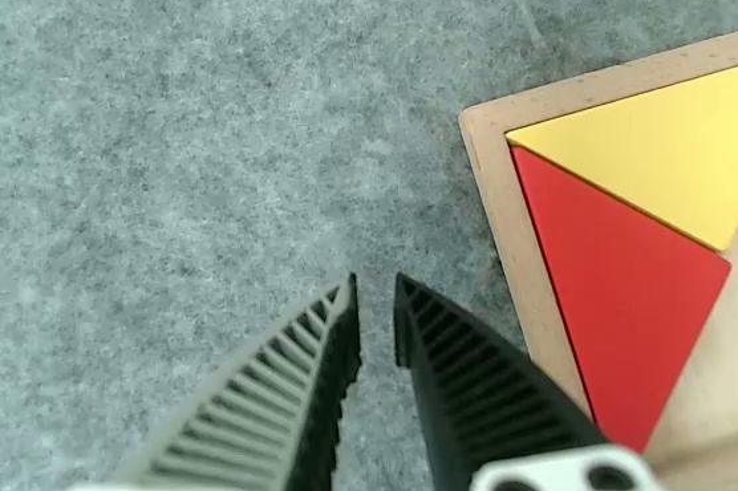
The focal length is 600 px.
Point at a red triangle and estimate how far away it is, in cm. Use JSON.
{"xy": [639, 285], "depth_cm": 16.4}
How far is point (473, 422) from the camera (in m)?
0.088
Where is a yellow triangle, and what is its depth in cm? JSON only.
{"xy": [682, 150], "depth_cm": 17.0}
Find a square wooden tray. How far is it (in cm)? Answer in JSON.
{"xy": [726, 442], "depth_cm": 16.5}
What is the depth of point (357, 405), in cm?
16.5
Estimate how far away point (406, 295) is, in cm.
12.7
